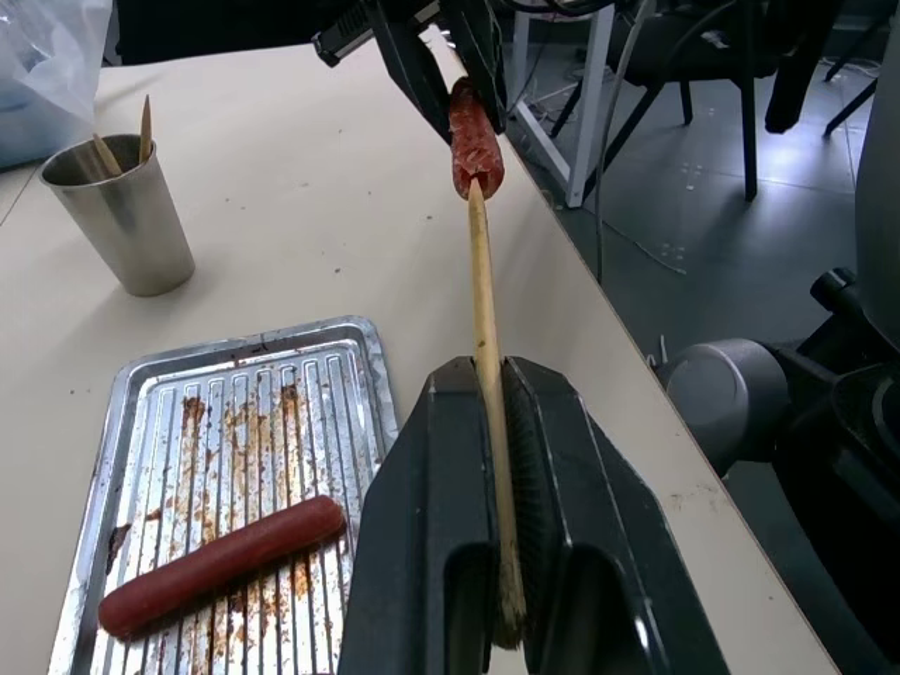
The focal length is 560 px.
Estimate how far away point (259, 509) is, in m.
0.243
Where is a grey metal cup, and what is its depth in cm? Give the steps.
Location: (127, 217)
Endpoints: (91, 141), (142, 296)
Span in the image = sqrt((142 - 91)**2 + (296 - 141)**2) = 163 px
Physical span ~ 9.6 cm
Depth = focal length * physical span / span in the image = 560 * 9.6 / 163 = 33.0 cm
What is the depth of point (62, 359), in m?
0.326
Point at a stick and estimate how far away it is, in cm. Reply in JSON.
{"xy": [511, 619], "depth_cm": 6.8}
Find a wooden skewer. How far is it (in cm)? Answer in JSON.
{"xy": [145, 137], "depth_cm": 32.3}
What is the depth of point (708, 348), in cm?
43.0
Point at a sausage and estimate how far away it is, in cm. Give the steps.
Location: (314, 521)
Endpoints: (209, 543), (228, 581)
Span in the image = sqrt((228 - 209)**2 + (581 - 543)**2) = 42 px
Physical span ~ 1.6 cm
Depth = focal length * physical span / span in the image = 560 * 1.6 / 42 = 21.3 cm
